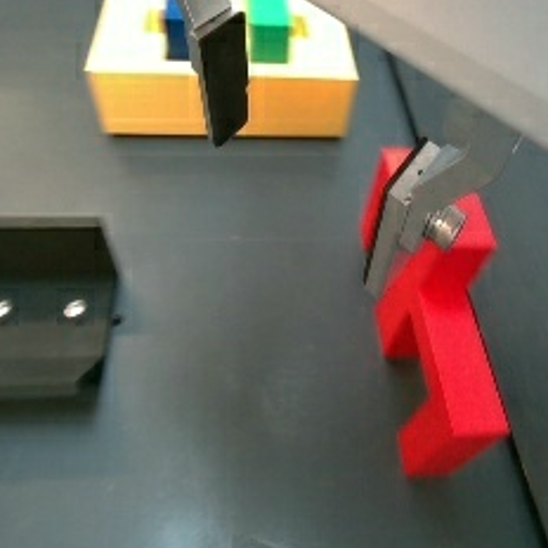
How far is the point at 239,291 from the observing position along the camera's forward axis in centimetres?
28.6

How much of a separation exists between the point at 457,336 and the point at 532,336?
0.293ft

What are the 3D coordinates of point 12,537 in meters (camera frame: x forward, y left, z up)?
(0.207, 0.146, -0.111)

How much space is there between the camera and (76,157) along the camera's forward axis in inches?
13.15

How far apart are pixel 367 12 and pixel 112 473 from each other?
0.762ft

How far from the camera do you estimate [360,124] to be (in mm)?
385

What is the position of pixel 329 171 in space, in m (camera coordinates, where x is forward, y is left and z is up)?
(0.350, -0.053, 0.074)

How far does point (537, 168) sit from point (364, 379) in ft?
0.592

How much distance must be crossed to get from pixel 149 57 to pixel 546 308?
1.121 feet

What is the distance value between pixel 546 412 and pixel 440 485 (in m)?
0.077

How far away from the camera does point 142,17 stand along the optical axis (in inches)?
13.59

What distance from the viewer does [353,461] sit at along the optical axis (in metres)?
0.239

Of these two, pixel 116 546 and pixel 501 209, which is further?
pixel 501 209

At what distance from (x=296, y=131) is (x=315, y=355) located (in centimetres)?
17.5

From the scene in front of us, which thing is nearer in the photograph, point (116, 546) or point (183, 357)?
point (116, 546)

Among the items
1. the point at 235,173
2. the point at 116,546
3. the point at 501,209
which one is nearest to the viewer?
the point at 116,546

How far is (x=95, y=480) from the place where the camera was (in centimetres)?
22.2

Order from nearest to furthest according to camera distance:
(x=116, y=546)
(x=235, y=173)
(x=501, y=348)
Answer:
(x=116, y=546)
(x=501, y=348)
(x=235, y=173)

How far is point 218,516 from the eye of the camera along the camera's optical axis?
8.63 inches

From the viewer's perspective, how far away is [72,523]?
0.696 ft

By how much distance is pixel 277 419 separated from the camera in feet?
0.809

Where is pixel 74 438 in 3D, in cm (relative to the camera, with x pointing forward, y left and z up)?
(23.2, 12.6, -7.8)
